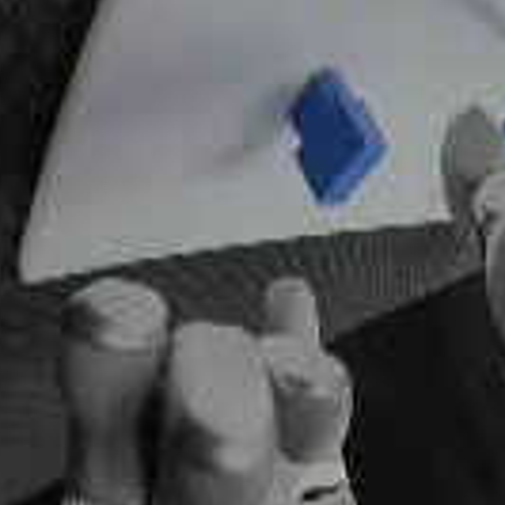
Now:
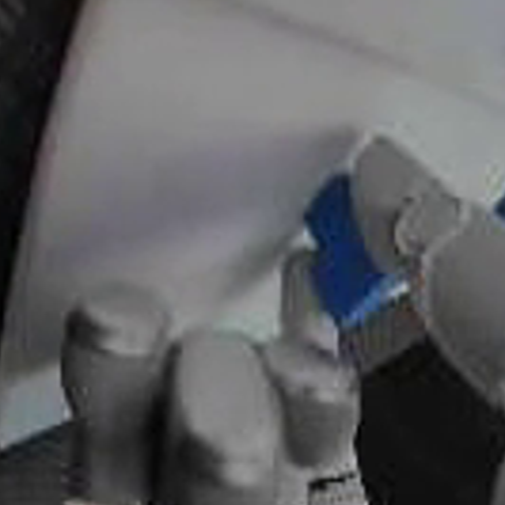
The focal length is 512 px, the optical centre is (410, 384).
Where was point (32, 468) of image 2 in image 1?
[44, 357]
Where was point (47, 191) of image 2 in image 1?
out of view
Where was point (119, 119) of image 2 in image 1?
out of view
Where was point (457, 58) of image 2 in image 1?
out of view
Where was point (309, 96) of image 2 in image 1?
out of view
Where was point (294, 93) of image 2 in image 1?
out of view
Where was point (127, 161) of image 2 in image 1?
out of view
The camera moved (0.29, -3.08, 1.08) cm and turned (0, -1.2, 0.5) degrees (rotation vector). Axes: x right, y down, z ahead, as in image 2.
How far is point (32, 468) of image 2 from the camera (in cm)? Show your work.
In image 1: (44, 357)
Lens distortion: too large to triangulate
Depth by eye ≈ 13.4 cm
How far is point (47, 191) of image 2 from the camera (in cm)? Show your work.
In image 1: out of view, so can't triangulate
Depth by eye ≈ 6.0 cm
